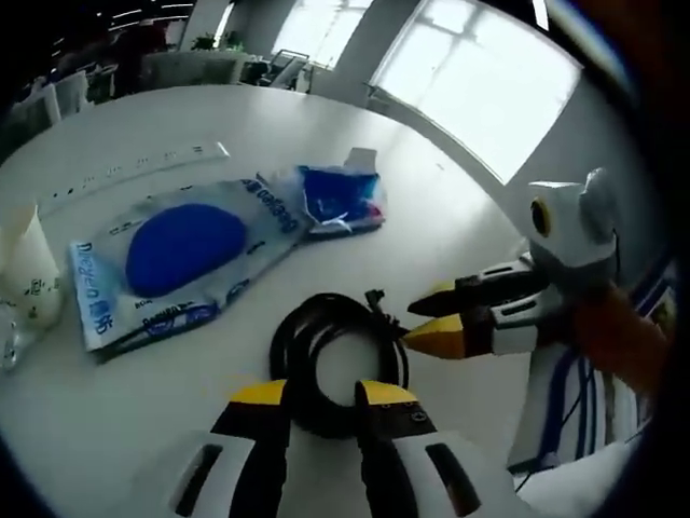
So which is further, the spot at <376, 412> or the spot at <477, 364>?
the spot at <477, 364>
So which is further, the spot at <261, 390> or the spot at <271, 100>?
the spot at <271, 100>
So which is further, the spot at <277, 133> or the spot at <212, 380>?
the spot at <277, 133>
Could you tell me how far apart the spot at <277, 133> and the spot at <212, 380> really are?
0.391 m
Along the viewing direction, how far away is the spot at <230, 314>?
0.159 m
